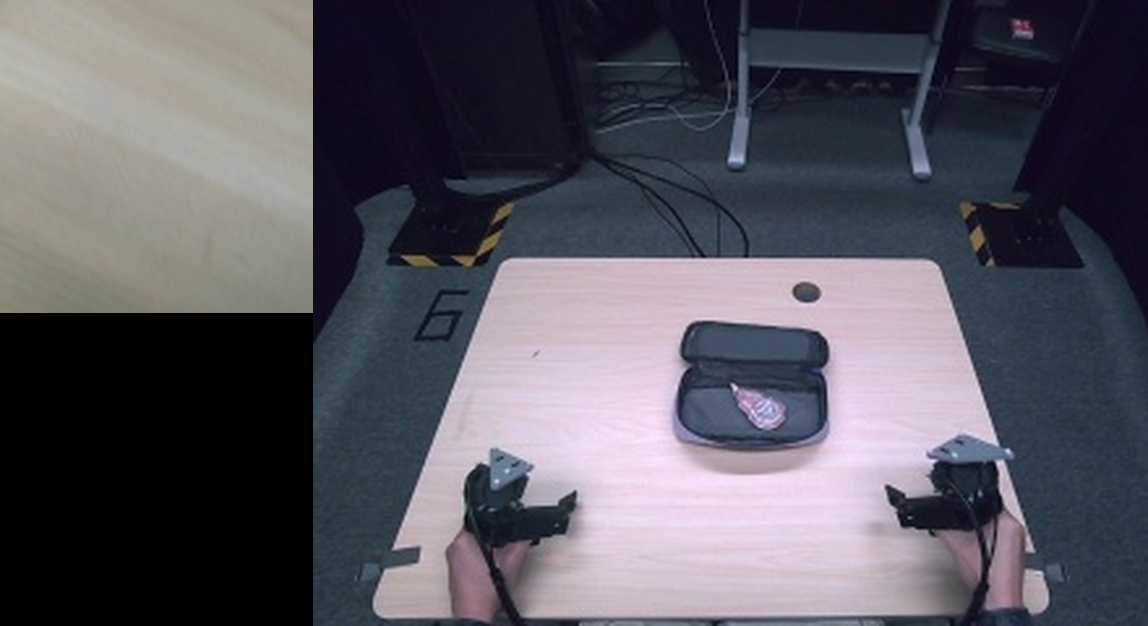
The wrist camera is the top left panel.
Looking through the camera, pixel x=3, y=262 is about 0.131 m away.
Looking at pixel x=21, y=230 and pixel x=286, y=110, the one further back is pixel x=286, y=110.
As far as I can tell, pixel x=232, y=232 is 0.143 m from the camera.
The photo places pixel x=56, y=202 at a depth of 0.140 m.
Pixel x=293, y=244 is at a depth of 0.143 m.
